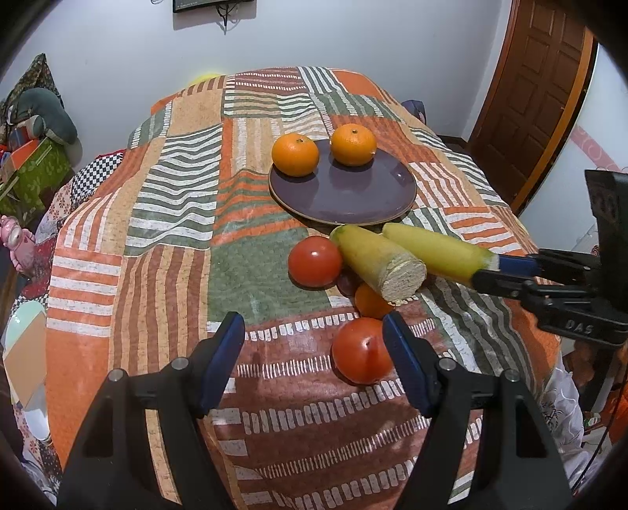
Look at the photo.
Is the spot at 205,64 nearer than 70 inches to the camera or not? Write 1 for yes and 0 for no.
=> 1
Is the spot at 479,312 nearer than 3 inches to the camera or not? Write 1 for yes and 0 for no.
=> 0
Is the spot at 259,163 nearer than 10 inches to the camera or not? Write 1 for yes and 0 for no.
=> 0
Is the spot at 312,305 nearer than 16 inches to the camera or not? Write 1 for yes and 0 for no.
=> 1
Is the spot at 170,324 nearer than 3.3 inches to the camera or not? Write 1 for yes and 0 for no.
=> 0
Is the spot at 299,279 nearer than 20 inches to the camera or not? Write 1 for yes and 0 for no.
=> 1
